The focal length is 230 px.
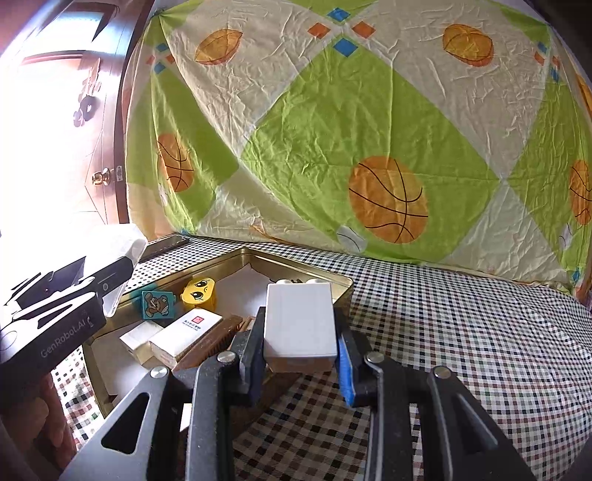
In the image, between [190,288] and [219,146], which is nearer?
[190,288]

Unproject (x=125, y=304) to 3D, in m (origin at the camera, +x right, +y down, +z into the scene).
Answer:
(-0.212, 0.061, 0.216)

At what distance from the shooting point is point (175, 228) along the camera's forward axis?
57.9 cm

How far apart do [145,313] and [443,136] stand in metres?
0.520

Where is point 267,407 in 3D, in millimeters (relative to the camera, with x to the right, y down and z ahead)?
(-26, 127, 158)

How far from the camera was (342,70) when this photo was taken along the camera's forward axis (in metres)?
0.314

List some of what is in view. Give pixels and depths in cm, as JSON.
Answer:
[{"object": "white block", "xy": [299, 324], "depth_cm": 9.7}, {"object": "brown brush", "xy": [213, 342], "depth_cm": 19.0}, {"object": "checkered tablecloth", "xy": [463, 333], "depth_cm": 23.3}, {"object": "yellow face block", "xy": [200, 293], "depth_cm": 25.6}, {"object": "teal bear tile", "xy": [157, 304], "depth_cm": 22.1}]

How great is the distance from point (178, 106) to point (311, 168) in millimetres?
404

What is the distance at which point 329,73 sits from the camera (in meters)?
0.323

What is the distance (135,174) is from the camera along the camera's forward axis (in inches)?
21.00

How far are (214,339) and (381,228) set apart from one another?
1.121ft

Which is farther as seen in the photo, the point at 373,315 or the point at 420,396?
the point at 373,315

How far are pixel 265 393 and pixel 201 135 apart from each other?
0.541m

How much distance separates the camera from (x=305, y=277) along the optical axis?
31.6cm

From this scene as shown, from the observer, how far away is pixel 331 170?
1.298ft

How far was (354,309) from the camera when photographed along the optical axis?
0.298 meters

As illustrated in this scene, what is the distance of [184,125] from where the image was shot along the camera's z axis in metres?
0.451

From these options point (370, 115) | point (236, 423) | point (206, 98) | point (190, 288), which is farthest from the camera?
point (206, 98)
